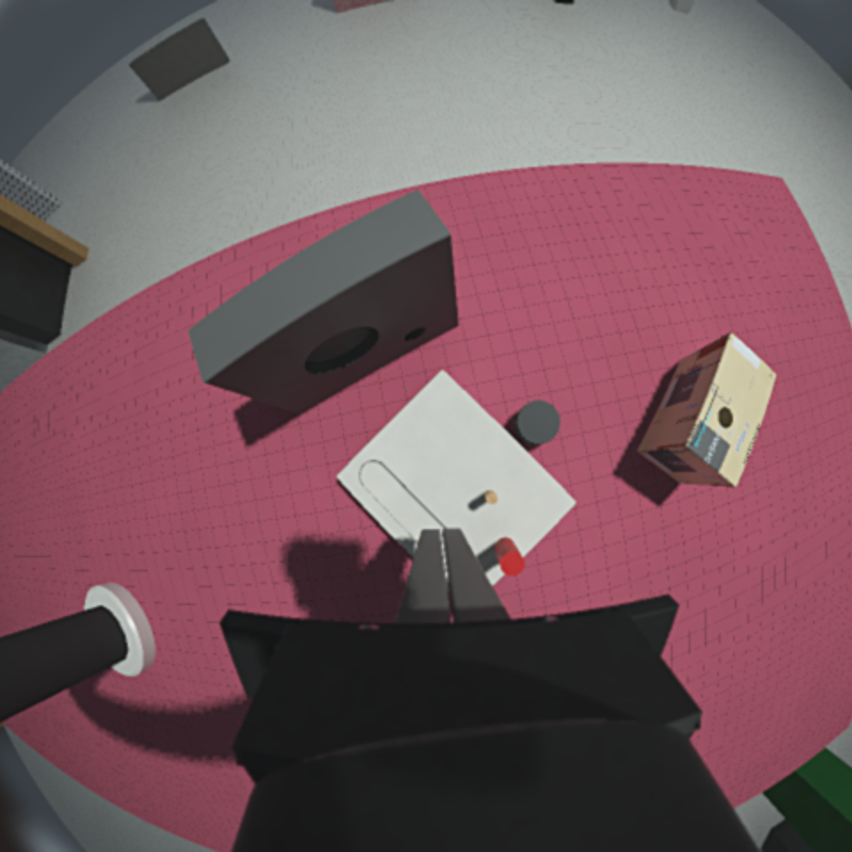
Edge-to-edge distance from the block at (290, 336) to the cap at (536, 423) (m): 0.066
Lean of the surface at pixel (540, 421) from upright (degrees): 90
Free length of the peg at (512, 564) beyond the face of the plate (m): 0.038
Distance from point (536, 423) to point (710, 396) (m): 0.098
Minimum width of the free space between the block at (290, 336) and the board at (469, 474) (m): 0.024
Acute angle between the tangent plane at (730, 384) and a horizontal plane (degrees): 0
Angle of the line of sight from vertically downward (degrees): 9
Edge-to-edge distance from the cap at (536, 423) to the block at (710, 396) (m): 0.058
